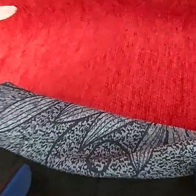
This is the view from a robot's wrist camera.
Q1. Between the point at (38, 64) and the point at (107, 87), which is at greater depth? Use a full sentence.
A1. Of the point at (38, 64) and the point at (107, 87), the one sitting further away is the point at (38, 64).

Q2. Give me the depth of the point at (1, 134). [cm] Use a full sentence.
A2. Looking through the camera, the point at (1, 134) is about 12.4 cm away.

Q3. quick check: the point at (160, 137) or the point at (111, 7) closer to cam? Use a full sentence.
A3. Comparing the point at (160, 137) with the point at (111, 7), the nearer to the camera is the point at (160, 137).

